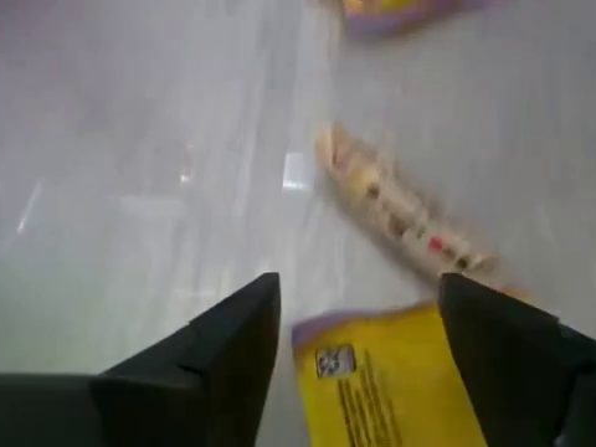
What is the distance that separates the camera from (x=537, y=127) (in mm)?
159

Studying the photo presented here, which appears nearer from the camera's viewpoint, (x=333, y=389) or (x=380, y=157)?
(x=333, y=389)

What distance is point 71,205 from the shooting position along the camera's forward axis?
0.518ft

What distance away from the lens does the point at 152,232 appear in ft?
0.499

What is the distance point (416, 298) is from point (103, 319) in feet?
0.353

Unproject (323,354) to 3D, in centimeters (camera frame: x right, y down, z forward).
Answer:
(0.8, 4.2, 12.7)

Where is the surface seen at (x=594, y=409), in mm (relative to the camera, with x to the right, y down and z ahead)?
(41, 26, 52)

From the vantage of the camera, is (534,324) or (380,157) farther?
(380,157)

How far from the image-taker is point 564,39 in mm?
175

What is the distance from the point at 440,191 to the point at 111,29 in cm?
16.5

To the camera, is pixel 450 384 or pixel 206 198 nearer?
pixel 450 384

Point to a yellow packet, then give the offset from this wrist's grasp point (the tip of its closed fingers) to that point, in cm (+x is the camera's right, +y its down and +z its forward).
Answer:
[374, 385], offset (0.6, 2.9, 1.2)

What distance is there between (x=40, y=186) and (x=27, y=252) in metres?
0.027

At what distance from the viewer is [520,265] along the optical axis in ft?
0.455

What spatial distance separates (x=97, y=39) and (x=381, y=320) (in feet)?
0.576

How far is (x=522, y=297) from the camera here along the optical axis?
0.134 m

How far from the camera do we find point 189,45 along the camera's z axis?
185 mm

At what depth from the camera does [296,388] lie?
12.9 centimetres
